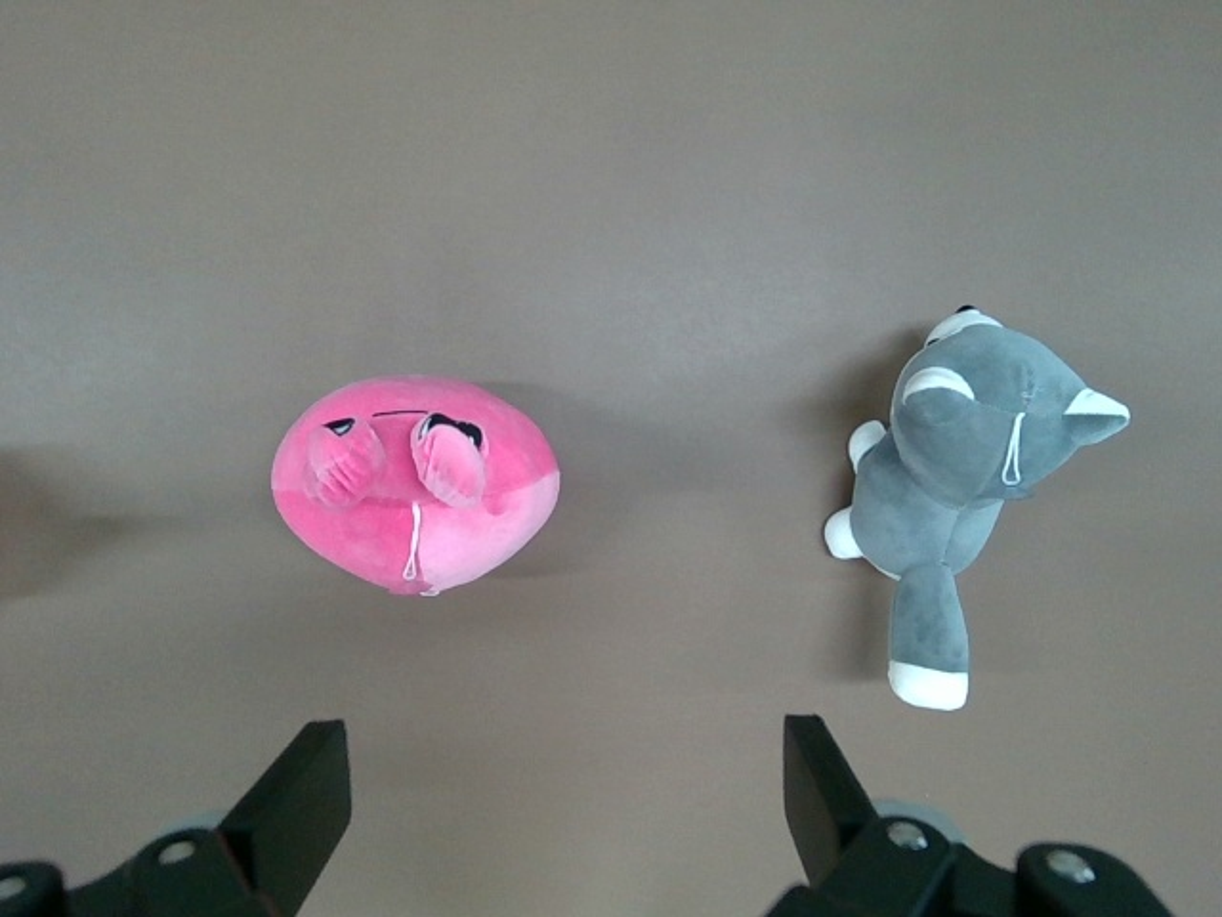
Query: quick one: does the grey-and-white plush dog move right or left to get to the hot-pink round pink toy?
Result: left
Query: Is the width of the hot-pink round pink toy over 41 centimeters? Answer yes or no.
Result: no
